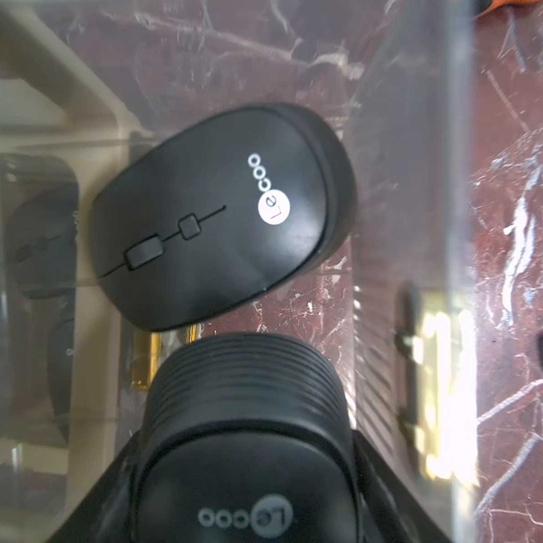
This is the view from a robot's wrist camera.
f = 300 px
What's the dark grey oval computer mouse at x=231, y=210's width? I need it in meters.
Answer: About 0.055 m.
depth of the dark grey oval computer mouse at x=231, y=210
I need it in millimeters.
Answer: It's 94 mm away.
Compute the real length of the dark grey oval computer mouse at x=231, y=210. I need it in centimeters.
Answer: About 9.6 cm, I think.
